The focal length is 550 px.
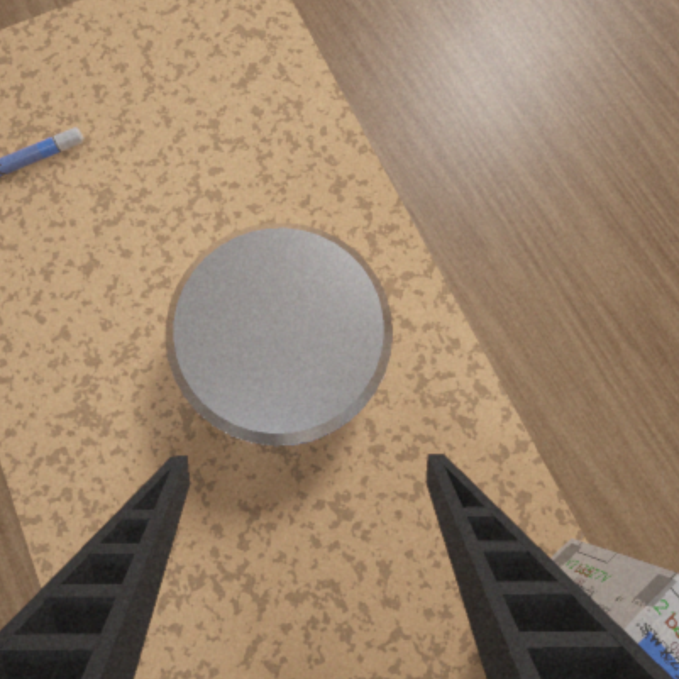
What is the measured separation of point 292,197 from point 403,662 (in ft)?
0.641

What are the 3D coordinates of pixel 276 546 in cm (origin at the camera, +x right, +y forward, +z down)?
(-2.5, 21.7, 8.1)

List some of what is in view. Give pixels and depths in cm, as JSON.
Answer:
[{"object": "can", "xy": [278, 334], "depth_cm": 19.8}]

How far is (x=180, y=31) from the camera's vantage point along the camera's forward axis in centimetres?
25.9

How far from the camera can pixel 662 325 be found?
24.8cm

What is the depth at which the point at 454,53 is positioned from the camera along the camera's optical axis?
268 mm

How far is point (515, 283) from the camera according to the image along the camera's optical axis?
247mm

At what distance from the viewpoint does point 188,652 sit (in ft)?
0.681

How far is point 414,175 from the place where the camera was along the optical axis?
0.834ft

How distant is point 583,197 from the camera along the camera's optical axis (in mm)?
257

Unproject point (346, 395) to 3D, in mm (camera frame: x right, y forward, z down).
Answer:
(2, 195, 20)

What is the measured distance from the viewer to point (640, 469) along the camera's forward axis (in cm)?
23.5
